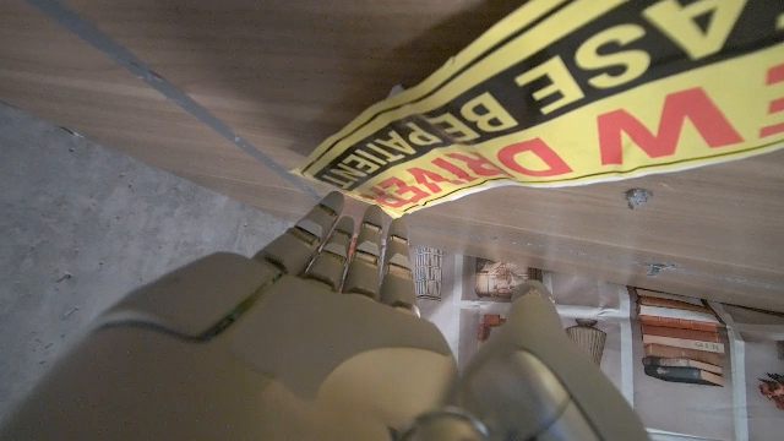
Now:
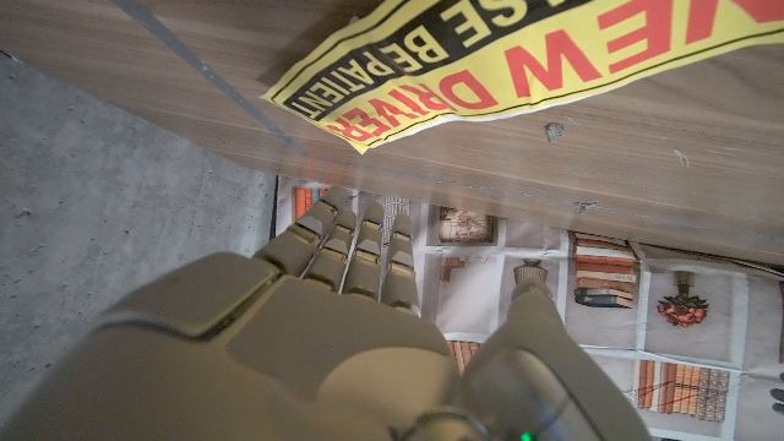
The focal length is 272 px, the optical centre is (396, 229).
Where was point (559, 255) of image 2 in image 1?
[619, 315]
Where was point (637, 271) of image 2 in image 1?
[725, 338]
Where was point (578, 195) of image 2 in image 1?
[653, 257]
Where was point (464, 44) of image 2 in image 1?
[542, 111]
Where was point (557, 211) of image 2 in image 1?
[618, 268]
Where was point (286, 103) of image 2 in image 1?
[316, 176]
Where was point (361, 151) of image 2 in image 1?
[395, 216]
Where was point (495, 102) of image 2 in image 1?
[569, 169]
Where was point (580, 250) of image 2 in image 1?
[645, 310]
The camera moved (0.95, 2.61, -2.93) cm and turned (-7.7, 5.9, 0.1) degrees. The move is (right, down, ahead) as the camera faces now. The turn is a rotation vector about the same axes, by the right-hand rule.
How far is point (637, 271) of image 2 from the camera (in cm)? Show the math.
Same point in image 1: (725, 338)
Lens distortion: small, but non-square pixels can throw off triangulation
Depth: about 62.2 cm
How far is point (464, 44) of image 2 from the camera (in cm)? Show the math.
Same point in image 1: (542, 111)
Lens distortion: small, but non-square pixels can throw off triangulation
Depth: about 12.0 cm
